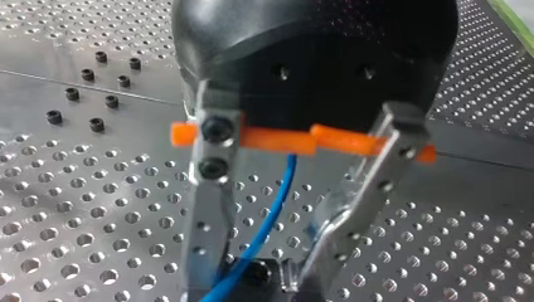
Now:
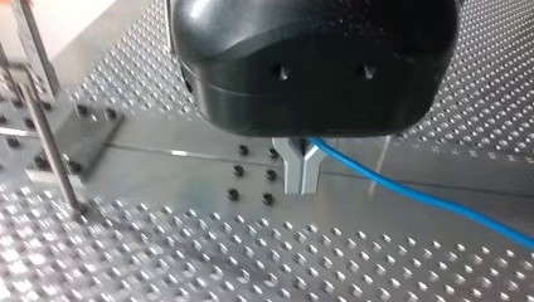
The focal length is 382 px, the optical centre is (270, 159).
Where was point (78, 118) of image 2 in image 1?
out of view
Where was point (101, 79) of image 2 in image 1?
out of view
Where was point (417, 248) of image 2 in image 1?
[260, 185]
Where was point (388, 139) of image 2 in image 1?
hidden
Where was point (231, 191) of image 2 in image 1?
[51, 113]
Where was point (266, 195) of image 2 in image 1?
[97, 121]
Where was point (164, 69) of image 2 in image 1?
out of view
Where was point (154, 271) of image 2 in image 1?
out of view
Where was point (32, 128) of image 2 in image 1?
out of view
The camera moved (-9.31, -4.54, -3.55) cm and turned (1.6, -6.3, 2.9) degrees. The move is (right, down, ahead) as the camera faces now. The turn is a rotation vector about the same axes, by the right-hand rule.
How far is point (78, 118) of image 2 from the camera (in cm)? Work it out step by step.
In image 1: out of view, so can't triangulate
Depth ~ 38.8 cm
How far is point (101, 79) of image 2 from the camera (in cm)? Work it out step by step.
In image 1: out of view, so can't triangulate
Depth ~ 44.9 cm
